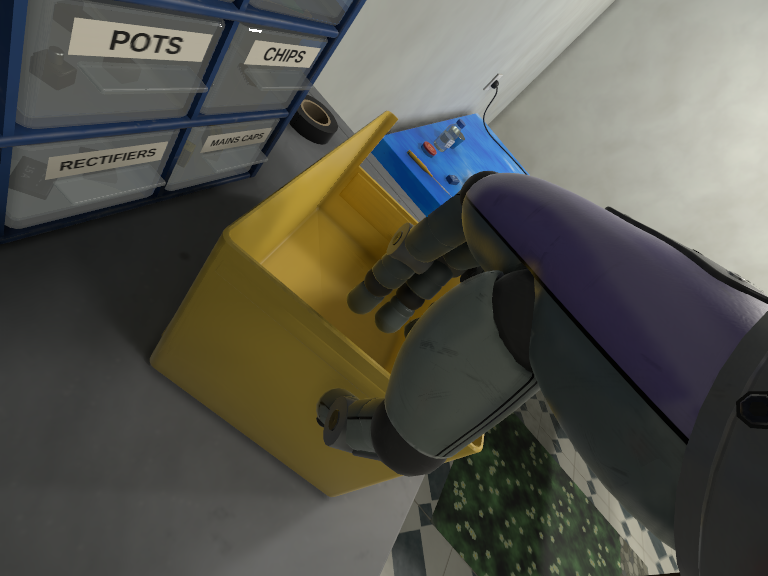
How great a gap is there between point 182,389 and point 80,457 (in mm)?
57

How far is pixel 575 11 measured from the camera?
1797 millimetres

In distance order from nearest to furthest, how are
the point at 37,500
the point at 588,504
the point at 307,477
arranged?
1. the point at 37,500
2. the point at 307,477
3. the point at 588,504

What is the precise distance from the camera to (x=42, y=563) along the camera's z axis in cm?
16.8

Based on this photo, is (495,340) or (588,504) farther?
(588,504)

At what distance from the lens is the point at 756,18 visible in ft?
7.12

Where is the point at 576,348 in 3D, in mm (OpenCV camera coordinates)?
(31, 10, 65)

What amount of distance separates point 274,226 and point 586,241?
0.21 metres

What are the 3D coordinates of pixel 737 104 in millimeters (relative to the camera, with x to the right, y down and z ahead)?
(2043, -1061, 2338)

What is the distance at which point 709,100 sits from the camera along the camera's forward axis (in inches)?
93.83

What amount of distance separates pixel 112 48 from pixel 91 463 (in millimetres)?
189

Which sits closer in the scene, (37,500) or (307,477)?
(37,500)

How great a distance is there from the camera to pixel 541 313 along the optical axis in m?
0.07

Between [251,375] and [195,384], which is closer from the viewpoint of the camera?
[251,375]

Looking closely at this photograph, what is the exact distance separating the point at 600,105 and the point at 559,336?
3.13 meters

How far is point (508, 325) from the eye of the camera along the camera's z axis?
3.14 inches

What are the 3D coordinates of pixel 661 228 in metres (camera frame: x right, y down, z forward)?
(1.888, -0.405, 2.753)

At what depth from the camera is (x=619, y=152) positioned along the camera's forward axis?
268.0 centimetres

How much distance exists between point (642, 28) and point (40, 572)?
3222 mm

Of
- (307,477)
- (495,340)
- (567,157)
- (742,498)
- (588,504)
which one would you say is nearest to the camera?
(742,498)

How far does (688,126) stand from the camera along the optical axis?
247.3 centimetres

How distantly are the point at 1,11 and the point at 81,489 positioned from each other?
0.20 m

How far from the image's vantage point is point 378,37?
27.82 inches
